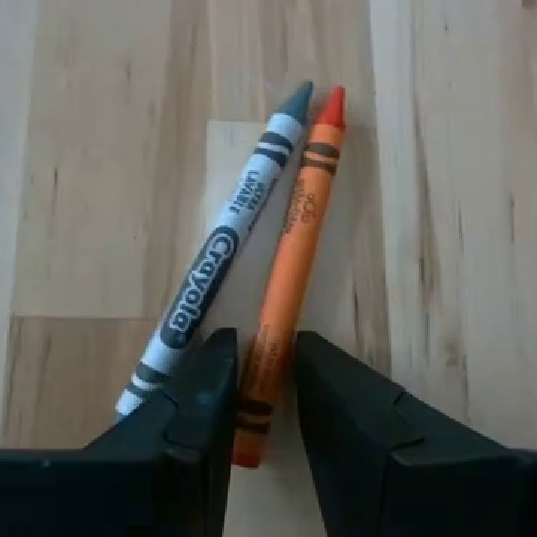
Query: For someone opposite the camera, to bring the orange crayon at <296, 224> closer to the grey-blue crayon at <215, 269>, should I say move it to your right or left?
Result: Right
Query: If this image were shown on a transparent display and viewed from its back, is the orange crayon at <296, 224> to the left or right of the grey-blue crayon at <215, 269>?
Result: Left
